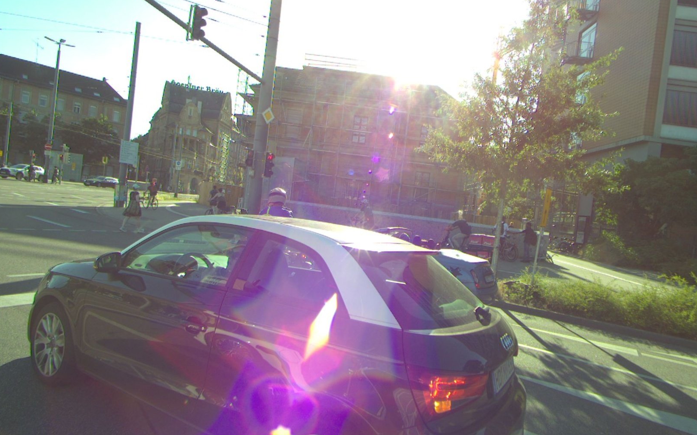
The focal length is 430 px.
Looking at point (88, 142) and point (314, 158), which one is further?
point (88, 142)

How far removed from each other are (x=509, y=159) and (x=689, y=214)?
18.9m

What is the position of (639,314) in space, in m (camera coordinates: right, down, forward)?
(5.67, 1.83, 8.21)

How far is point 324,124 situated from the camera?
38834mm

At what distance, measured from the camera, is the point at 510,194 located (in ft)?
36.4

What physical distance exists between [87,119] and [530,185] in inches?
3324

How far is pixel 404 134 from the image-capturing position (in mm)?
38573

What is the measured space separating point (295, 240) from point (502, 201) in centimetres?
875

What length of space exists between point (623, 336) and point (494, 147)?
15.4 feet

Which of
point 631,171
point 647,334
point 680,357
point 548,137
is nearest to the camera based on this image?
point 680,357

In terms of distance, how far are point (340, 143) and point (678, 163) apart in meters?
24.1

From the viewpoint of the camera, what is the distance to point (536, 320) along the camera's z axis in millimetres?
8277

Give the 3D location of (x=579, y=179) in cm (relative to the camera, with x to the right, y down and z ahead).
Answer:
(493, -78, 899)

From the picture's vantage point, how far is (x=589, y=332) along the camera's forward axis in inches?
307

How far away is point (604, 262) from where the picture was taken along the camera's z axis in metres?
24.3

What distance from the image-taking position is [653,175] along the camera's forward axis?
24.3m

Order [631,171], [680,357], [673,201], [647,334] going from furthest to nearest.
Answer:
[631,171] → [673,201] → [647,334] → [680,357]

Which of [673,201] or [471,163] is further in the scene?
[673,201]

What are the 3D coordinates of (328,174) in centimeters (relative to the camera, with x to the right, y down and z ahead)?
(-174, -358, 3698)

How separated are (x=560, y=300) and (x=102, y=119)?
84997 millimetres

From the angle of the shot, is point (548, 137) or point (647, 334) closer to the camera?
point (647, 334)

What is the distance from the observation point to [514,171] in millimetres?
9696

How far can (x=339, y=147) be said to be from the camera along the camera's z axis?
123ft
